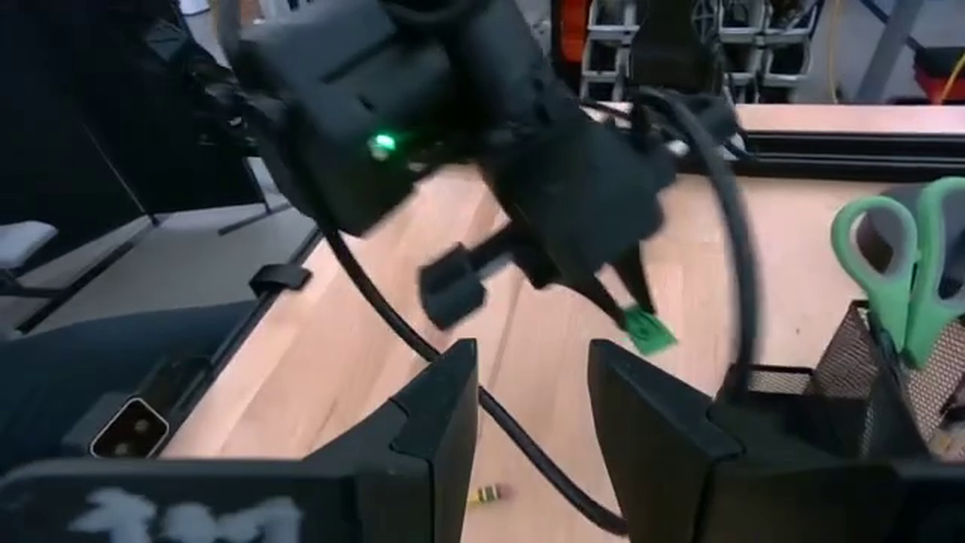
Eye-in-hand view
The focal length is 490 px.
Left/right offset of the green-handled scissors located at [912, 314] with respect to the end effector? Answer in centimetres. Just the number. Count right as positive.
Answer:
21.6
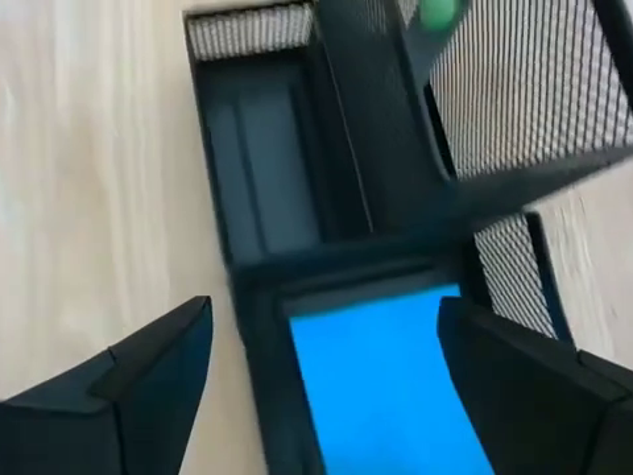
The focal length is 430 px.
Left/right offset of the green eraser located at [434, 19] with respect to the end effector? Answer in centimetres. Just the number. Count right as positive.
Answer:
3.6
